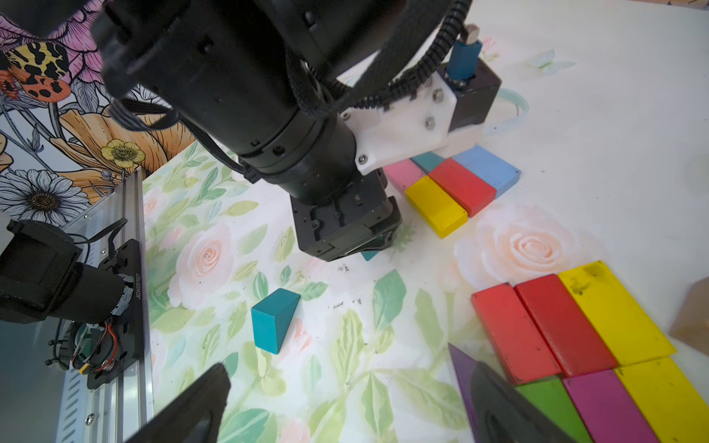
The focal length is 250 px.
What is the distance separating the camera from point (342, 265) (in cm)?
25.8

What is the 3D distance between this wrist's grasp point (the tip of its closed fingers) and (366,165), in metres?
0.11

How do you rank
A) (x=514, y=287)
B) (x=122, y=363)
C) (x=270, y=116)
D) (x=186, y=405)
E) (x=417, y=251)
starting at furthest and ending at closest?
(x=122, y=363) > (x=417, y=251) > (x=514, y=287) > (x=270, y=116) > (x=186, y=405)

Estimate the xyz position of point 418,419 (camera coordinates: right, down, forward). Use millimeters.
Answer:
(52, 127, 181)

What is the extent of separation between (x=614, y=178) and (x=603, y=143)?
3.8 centimetres

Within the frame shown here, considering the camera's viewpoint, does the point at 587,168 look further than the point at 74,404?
No

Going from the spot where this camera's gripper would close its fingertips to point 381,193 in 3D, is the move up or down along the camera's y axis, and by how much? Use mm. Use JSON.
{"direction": "up", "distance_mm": 72}

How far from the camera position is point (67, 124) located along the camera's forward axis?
0.43 meters

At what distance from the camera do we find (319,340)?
0.759 ft

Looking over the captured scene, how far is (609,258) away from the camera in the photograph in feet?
0.61

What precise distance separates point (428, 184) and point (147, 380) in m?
0.36

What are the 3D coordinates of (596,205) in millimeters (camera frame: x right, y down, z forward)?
(206, -21, 206)

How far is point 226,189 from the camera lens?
1.266 ft

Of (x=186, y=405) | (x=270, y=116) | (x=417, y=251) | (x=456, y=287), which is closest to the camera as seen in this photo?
(x=186, y=405)

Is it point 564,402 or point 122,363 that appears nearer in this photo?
point 564,402

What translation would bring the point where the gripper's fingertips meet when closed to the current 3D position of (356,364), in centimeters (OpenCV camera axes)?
(0.7, 5.5, 11.6)

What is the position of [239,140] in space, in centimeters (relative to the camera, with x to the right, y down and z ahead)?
(-5.2, -4.1, 12.0)

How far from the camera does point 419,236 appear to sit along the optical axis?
24.5cm

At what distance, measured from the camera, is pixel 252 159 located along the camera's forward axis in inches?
5.15

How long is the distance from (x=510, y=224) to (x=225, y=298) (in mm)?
307

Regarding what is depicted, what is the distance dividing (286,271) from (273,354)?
79 millimetres

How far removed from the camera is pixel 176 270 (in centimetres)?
34.1

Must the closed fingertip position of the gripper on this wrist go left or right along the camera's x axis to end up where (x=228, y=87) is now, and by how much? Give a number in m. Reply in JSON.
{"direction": "left", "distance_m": 0.049}

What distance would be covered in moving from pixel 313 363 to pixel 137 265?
321 millimetres

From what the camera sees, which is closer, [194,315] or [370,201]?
[370,201]

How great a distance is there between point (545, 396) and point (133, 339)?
404 mm

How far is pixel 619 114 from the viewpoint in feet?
0.77
